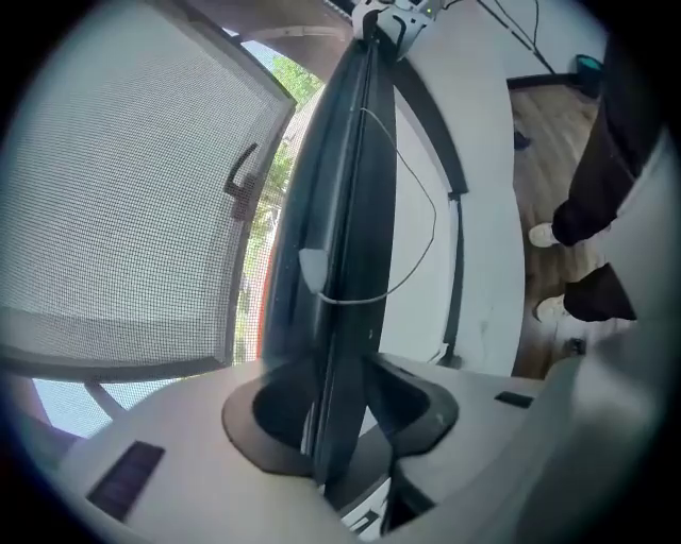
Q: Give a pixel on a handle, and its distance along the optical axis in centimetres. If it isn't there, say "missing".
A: (230,184), 29.5 cm
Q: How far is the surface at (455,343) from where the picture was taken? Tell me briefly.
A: From the lens, the surface at (455,343) is about 65.9 cm away.
